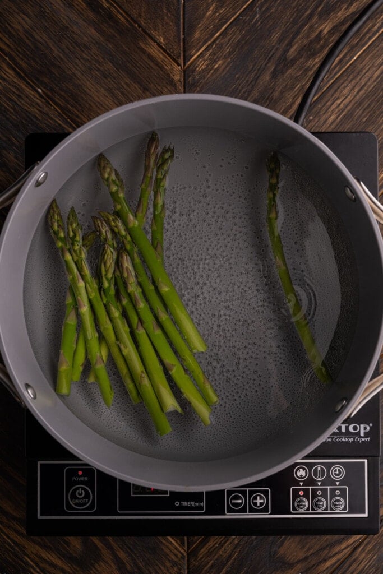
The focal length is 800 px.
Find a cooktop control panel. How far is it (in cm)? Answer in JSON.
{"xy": [232, 502], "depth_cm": 63.9}
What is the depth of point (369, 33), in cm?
69.9
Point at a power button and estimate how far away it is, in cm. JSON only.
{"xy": [79, 488], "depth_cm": 63.8}
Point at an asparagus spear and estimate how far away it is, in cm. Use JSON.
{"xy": [286, 274], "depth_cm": 61.8}
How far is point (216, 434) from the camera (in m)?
0.62
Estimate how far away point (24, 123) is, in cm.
69.9
